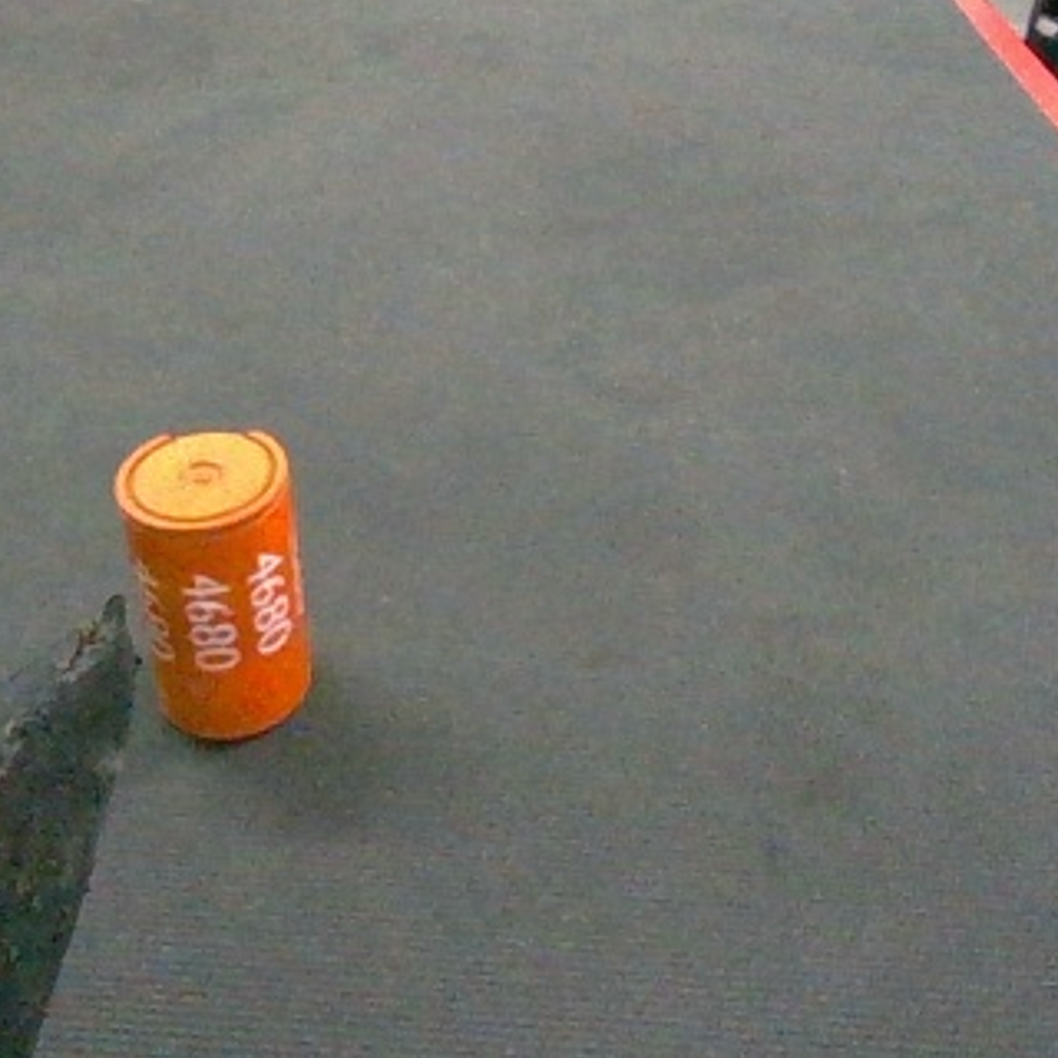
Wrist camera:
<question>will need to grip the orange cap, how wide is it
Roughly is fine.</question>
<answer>about 4 cm</answer>
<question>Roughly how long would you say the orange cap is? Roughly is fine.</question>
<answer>about 9 cm</answer>
